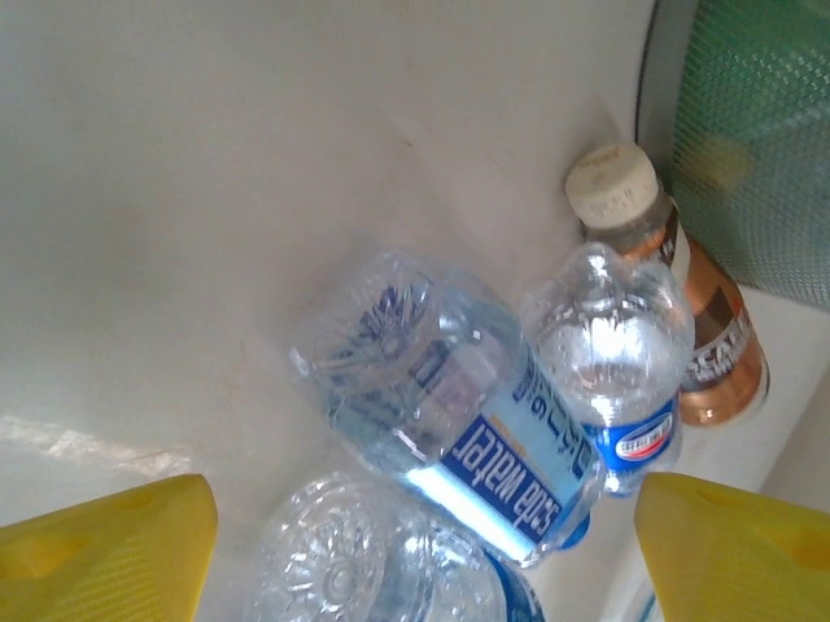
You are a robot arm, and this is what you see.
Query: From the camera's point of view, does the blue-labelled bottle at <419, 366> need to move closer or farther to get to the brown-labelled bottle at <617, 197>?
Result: Farther
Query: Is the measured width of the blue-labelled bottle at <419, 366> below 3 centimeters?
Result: No
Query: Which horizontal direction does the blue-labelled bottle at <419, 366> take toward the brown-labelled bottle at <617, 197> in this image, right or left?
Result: Right
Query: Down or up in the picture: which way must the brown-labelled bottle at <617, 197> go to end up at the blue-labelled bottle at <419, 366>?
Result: Down
